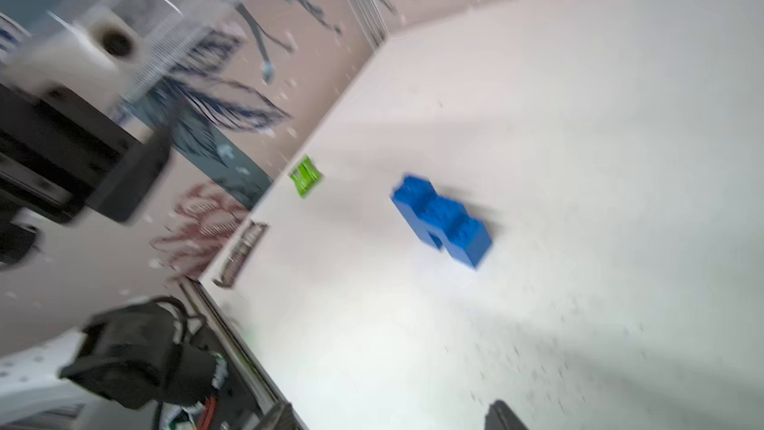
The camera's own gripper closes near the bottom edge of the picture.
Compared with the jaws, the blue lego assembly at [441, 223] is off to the right.
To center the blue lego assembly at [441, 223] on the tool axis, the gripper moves 4.5 centimetres to the right and 2.1 centimetres down.
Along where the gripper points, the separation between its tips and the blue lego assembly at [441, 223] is 19.4 centimetres.
